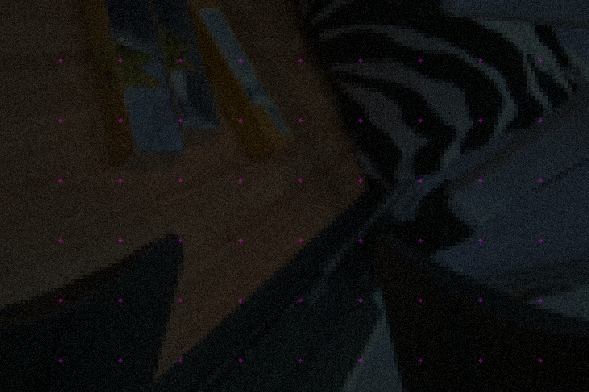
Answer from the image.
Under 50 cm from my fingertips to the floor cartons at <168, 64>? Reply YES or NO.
YES
